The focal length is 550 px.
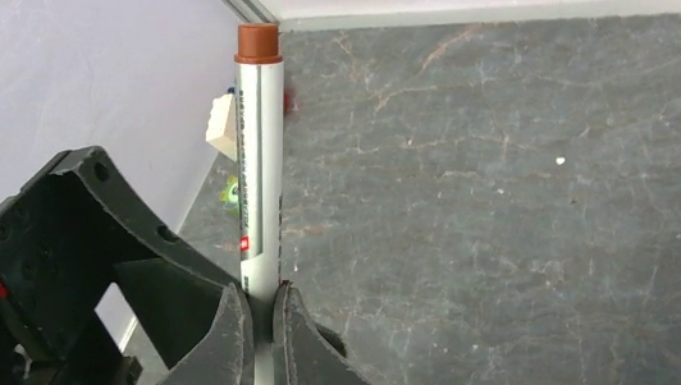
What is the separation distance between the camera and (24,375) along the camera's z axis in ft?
0.536

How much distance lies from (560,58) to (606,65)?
0.043 metres

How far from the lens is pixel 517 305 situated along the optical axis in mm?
471

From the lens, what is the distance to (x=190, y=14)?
80.6 cm

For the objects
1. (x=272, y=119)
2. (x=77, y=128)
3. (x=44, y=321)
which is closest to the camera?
(x=272, y=119)

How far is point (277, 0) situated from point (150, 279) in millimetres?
715

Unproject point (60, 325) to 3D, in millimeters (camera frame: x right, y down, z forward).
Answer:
(-92, 43, 169)

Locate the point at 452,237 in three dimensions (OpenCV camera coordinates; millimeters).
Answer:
(103, 43, 532)

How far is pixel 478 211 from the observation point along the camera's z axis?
0.531m

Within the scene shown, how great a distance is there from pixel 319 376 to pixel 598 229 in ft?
1.428

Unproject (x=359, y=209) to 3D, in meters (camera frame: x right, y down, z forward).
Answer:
(0.018, 0.019, 0.609)

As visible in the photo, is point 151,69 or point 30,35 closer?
point 30,35

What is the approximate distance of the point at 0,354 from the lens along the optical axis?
15.7cm

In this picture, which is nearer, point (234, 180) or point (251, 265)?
point (251, 265)

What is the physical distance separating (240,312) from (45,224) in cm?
9.7

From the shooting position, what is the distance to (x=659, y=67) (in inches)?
19.78

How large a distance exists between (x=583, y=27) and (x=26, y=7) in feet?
2.006

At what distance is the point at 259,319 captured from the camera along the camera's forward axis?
0.110 metres

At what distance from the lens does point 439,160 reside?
58.1 centimetres

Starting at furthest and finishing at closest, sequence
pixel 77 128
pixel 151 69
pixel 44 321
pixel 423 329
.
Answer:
pixel 151 69
pixel 77 128
pixel 423 329
pixel 44 321

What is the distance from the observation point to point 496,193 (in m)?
0.529

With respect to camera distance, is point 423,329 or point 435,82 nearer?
point 423,329
